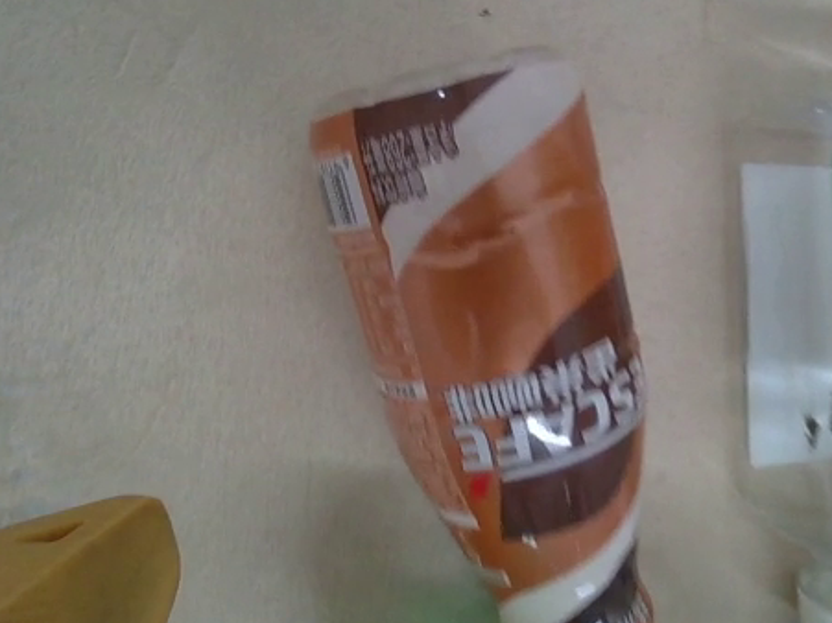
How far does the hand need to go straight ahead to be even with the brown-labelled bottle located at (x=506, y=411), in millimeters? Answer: 38
